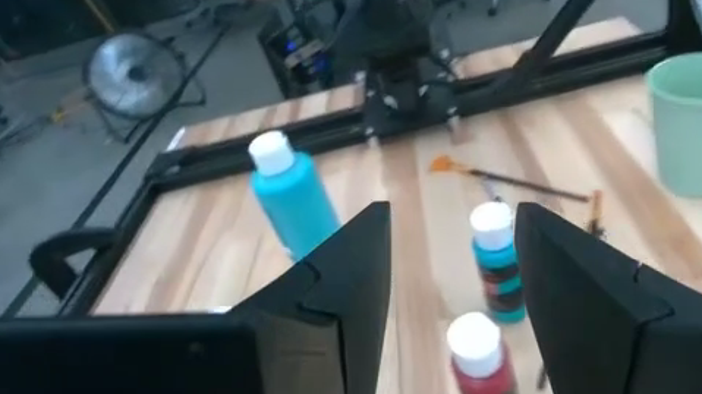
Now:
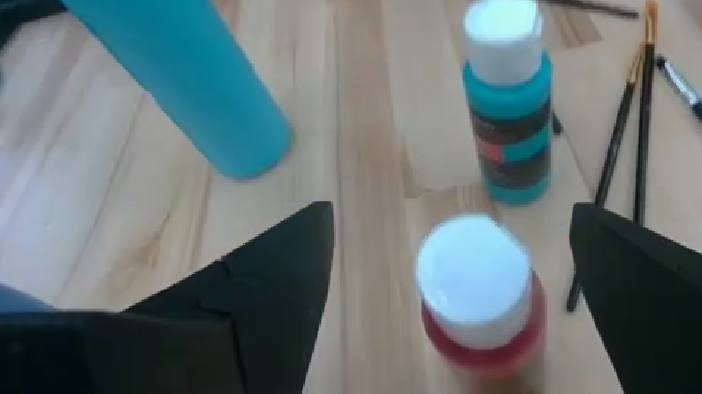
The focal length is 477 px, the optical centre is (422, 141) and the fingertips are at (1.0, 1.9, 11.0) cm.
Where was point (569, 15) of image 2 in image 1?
[545, 198]
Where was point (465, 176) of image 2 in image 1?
[475, 305]
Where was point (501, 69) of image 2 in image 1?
[492, 242]
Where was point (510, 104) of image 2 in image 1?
[498, 260]
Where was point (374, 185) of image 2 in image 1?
[419, 311]
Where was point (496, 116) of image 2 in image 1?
[491, 267]
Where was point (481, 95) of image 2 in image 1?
[482, 256]
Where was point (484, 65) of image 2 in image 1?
[483, 239]
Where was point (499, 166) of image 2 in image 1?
[495, 297]
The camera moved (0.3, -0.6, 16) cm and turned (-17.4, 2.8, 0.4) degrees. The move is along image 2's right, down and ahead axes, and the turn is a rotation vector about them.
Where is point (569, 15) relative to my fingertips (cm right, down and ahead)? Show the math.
Match in image 1: (545, 198)
Lens distortion: small
Corrected for the turn = (545, 198) rotated by (17.4, -2.8, -0.4) degrees = (521, 51)
Parallax in x = 521 - 569 = -48 px
Pixels from centre = 521 - 422 = 99 px
Depth = (focal length · move right - pixels from centre · move ahead) / parallax = (477 · 0.3 - 99 · 16) / (-48) = (143.1 - 1584) / (-48) = -1440.9 / (-48) = 30.0 cm
Right of the camera = (x - centre x) · depth / focal length = (569 - 422) · 30.0 / 477 = 9.2 cm
Down from the camera = (y - centre y) · depth / focal length = (15 - 141) · 30.0 / 477 = -7.9 cm
Offset = (right, down, depth) - fingertips = (9.2, -7.9, 30.0) - (1.0, 1.9, 11.0) = (8.2, -9.8, 19.0) cm
Between the fingers? no
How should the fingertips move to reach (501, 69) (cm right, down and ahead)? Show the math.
Match in image 1: (492, 242)
Lens distortion: small
Corrected for the turn = (492, 242) rotated by (17.4, -2.8, -0.4) degrees = (467, 95)
Parallax in x = 467 - 501 = -34 px
Pixels from centre = 467 - 422 = 45 px
Depth = (focal length · move right - pixels from centre · move ahead) / parallax = (477 · 0.3 - 45 · 16) / (-34) = (143.1 - 720) / (-34) = -576.9 / (-34) = 17.0 cm
Right of the camera = (x - centre x) · depth / focal length = (501 - 422) · 17.0 / 477 = 2.8 cm
Down from the camera = (y - centre y) · depth / focal length = (69 - 141) · 17.0 / 477 = -2.6 cm
Offset = (right, down, depth) - fingertips = (2.8, -2.6, 17.0) - (1.0, 1.9, 11.0) = (1.8, -4.5, 6.0) cm
Between the fingers? no
